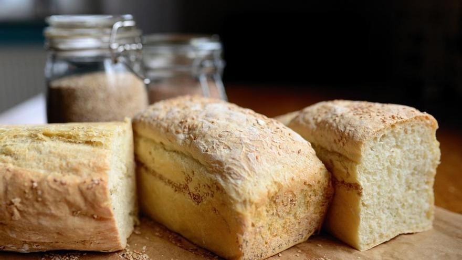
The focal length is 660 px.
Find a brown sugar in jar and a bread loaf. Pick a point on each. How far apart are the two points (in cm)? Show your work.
Brown sugar in jar: pixel (96, 97), depth ≈ 69.0 cm
Bread loaf: pixel (374, 167), depth ≈ 58.6 cm
Difference across the image ≈ 27.8 cm
Depth difference = 69.0 - 58.6 = 10.4 cm
Total distance = √(difference across the image² + depth difference²) = √(27.8² + 10.4²) = 29.7 cm
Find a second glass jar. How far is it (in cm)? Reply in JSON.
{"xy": [182, 65], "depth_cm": 81.3}
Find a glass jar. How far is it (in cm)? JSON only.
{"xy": [93, 68], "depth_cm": 71.2}
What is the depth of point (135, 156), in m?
0.65
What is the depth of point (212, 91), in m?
0.83
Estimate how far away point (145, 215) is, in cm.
65.4
